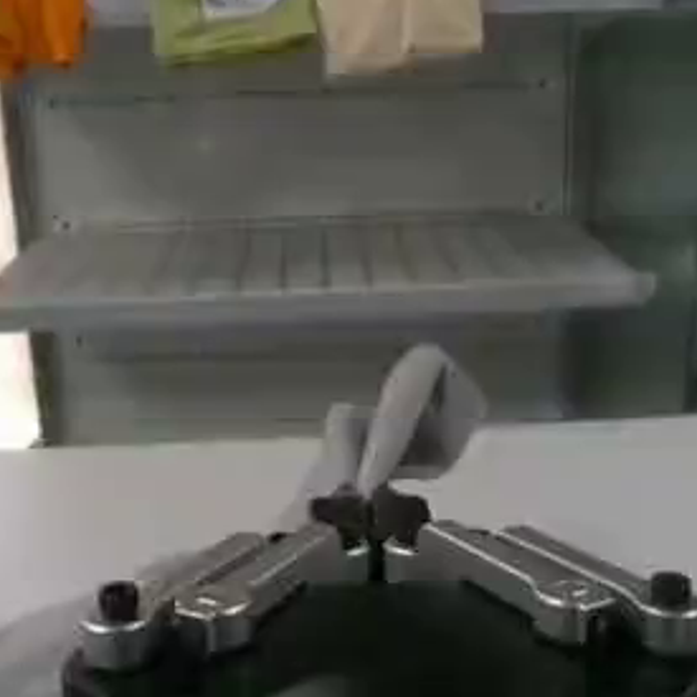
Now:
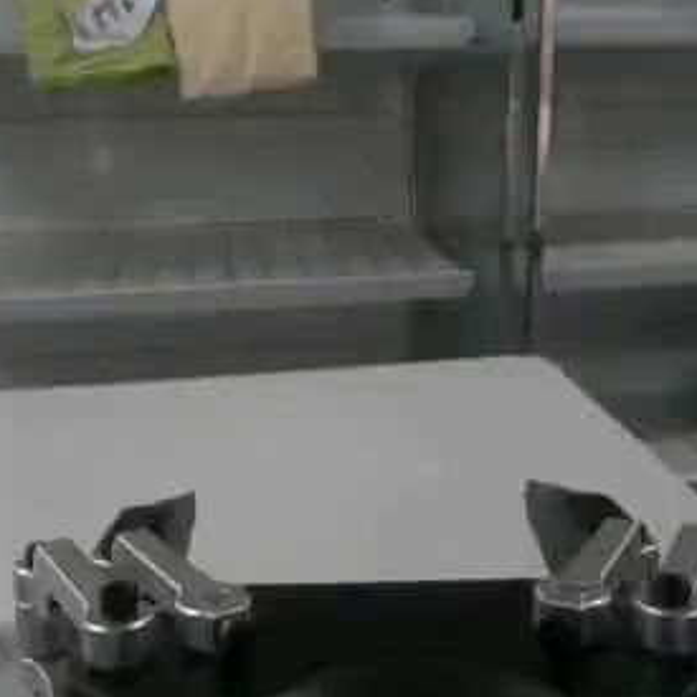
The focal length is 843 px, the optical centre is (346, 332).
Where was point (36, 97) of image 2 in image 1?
[160, 75]
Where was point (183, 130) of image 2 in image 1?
[314, 111]
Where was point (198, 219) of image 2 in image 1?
[329, 210]
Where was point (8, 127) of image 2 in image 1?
[126, 110]
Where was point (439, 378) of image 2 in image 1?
out of view
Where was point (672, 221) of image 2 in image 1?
out of view
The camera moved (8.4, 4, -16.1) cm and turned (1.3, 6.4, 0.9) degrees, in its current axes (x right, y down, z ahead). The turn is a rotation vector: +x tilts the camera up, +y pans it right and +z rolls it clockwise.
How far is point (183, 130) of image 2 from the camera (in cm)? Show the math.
Same point in image 1: (314, 111)
Lens distortion: small
Corrected for the turn = (314, 111) rotated by (-1.3, -6.4, -0.9) degrees = (216, 130)
Shift in x = 216 − 183 = 33 px
Pixels from centre = 216 − 346 = -130 px
Depth = (focal length × move right − pixels from centre × move ahead) ÷ shift = (843 × 8.4 − (-130) × (-16.1)) ÷ 33 = (7081.2 − 2093) ÷ 33 = 4988.2 ÷ 33 = 151.2 cm
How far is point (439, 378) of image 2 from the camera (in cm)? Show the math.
Same point in image 1: out of view, so can't triangulate
Depth ≈ 69.7 cm
